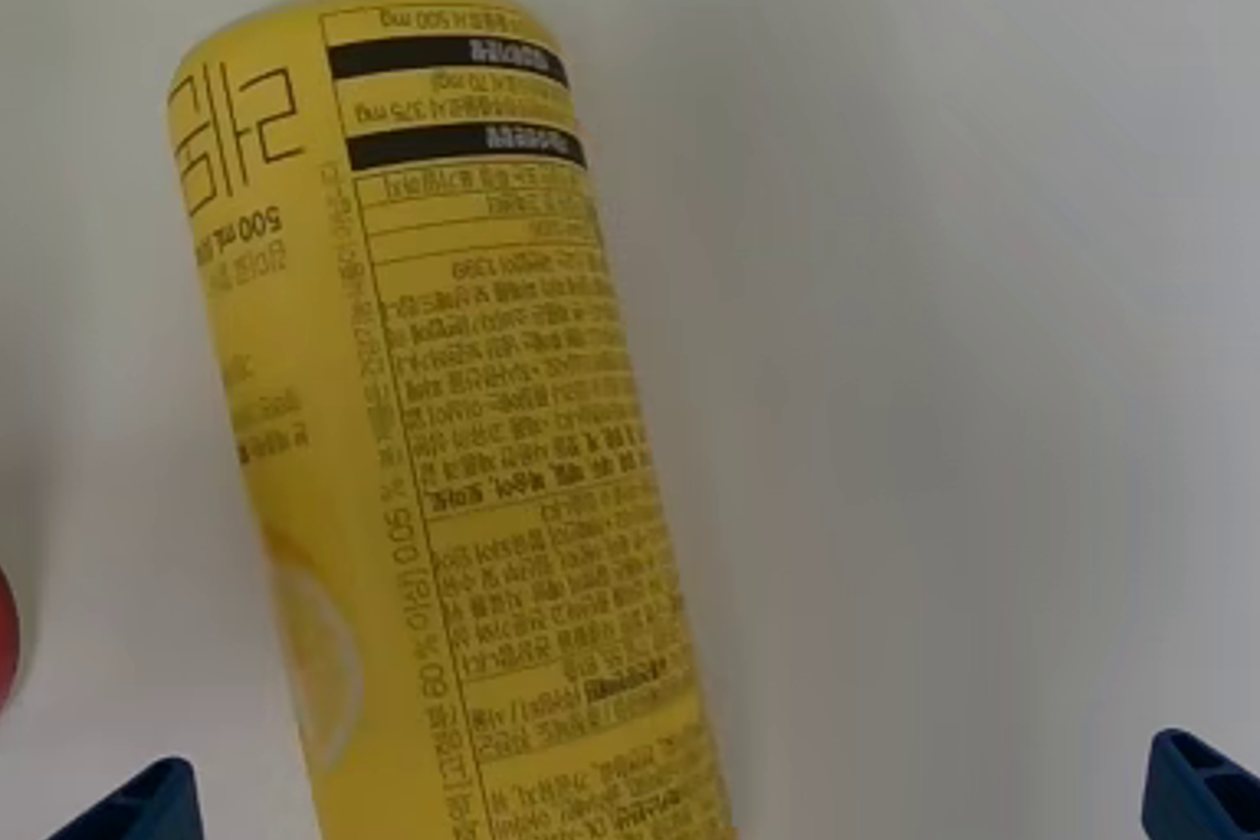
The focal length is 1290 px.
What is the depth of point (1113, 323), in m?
0.251
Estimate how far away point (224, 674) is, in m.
0.236
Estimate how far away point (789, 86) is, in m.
0.249
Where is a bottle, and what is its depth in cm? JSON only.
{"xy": [523, 812], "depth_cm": 17.6}
